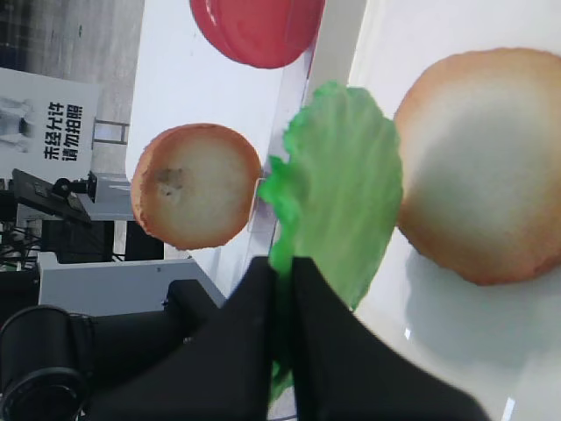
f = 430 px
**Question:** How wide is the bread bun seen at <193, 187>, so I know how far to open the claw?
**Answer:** About 8.8 cm

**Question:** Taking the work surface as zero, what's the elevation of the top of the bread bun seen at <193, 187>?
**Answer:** About 10.1 cm

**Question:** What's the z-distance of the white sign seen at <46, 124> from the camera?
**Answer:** About 251.4 cm

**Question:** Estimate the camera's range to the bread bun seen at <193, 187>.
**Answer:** About 30.4 cm

